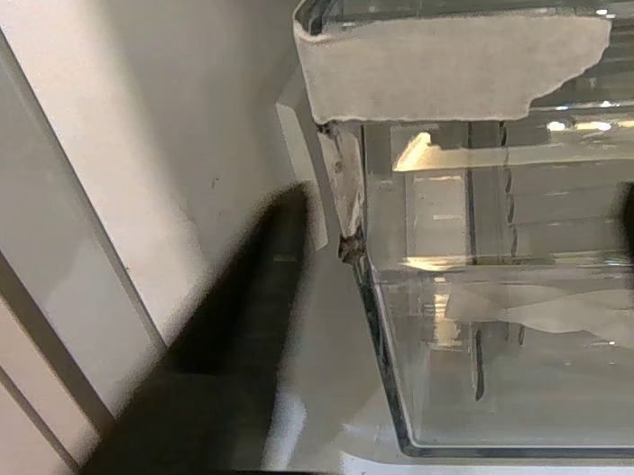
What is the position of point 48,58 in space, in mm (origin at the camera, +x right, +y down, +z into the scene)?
(-59, -40, 141)

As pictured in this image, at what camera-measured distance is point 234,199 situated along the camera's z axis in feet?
0.583

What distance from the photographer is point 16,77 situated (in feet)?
0.478

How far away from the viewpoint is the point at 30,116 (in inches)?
6.01

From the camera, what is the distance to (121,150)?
154 millimetres

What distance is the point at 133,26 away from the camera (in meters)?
0.140

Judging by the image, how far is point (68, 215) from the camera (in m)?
0.174

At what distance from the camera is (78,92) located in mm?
145

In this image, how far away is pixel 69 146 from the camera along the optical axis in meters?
0.156

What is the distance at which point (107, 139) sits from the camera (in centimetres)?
15.2

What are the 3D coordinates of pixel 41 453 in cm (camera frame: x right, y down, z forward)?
(-12.8, 10.2, 30.9)

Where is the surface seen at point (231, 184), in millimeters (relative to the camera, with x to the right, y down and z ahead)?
(-24, -16, 175)
